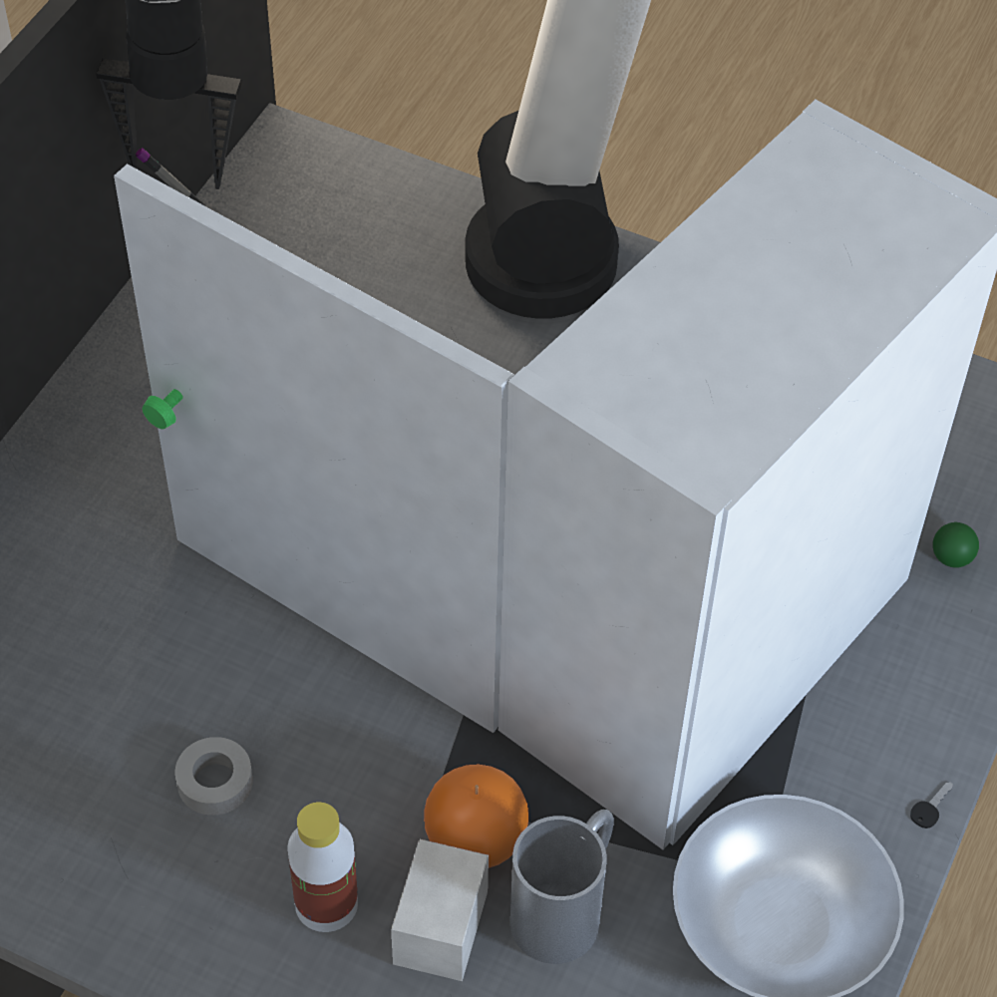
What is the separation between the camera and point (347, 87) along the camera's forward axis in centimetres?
350.3

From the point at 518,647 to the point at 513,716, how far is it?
0.101m

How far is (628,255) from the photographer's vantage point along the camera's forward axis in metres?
2.081

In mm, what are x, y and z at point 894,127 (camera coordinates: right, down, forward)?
(624, -585, 3468)

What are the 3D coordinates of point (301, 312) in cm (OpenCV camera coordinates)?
(-13.4, -12.7, 150.0)

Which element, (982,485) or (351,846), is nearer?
(351,846)

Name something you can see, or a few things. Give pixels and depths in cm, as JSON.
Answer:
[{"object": "mug", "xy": [559, 870], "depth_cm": 166.6}, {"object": "ball", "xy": [955, 544], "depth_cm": 184.2}]

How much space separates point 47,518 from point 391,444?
0.463m

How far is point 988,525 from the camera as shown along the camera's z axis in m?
1.897

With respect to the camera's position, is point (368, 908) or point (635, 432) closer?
point (635, 432)

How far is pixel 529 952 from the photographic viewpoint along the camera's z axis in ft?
5.398

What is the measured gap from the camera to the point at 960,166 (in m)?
3.418

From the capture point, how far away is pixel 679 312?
145.6 cm

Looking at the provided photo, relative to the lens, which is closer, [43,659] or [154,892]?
[154,892]

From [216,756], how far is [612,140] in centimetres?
191.1

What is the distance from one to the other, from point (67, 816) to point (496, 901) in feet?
1.121

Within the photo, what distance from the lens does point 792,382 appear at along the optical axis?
1.421 metres

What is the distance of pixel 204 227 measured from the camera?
150.0cm
